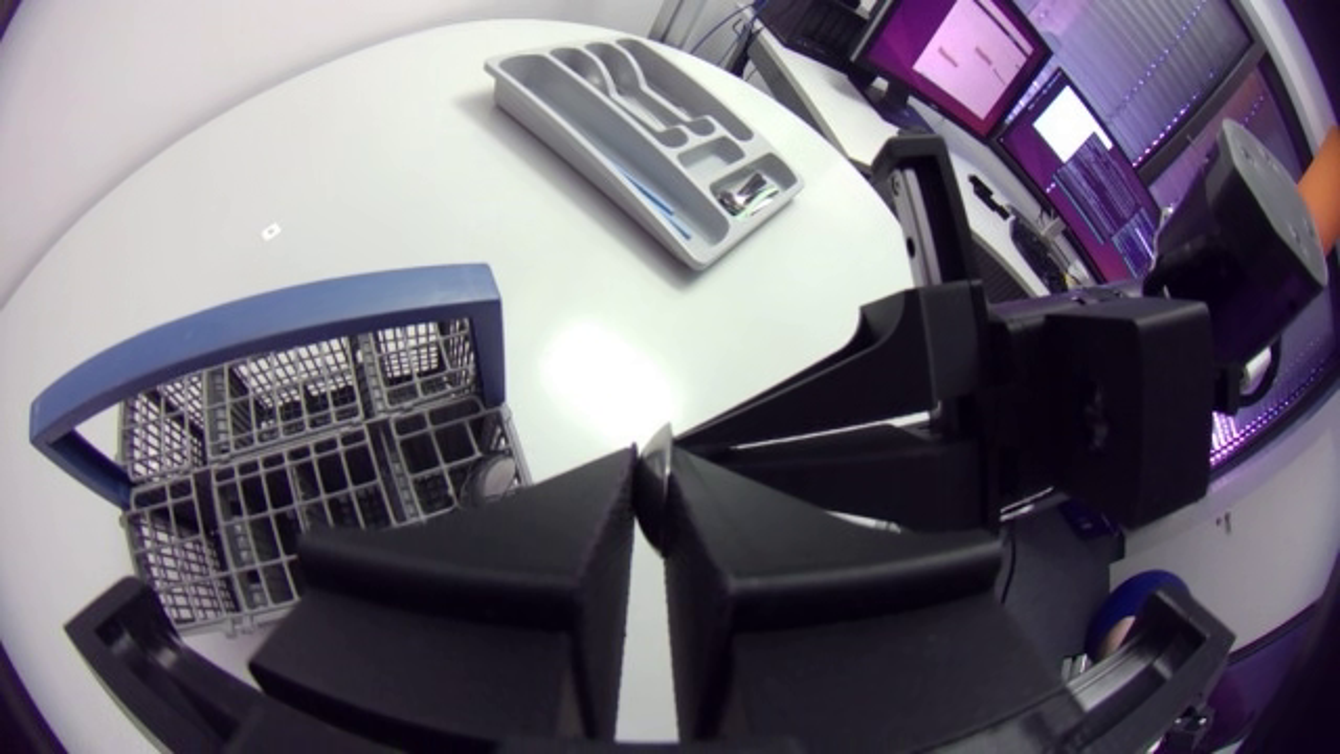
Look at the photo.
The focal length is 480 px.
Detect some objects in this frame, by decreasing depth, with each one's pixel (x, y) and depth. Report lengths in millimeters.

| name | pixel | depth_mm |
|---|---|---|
| black keyboard | [1031, 246] | 1097 |
| computer monitor | [970, 61] | 921 |
| gray cutlery tray | [660, 145] | 502 |

